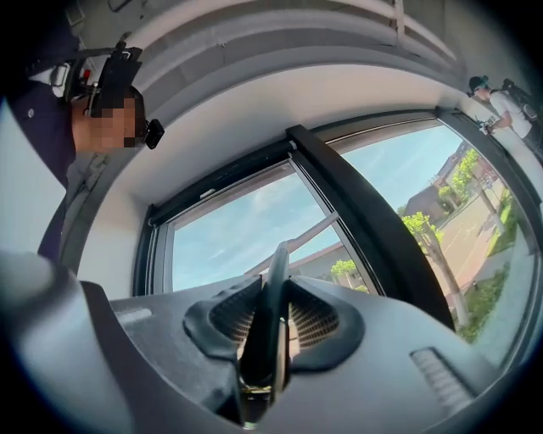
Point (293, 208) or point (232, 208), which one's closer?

point (293, 208)

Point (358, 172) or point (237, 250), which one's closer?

point (358, 172)

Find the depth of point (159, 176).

48.0 centimetres

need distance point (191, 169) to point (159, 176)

17.0 centimetres

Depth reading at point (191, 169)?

52.0 centimetres

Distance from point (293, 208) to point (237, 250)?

26.4 centimetres

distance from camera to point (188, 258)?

52.4 centimetres

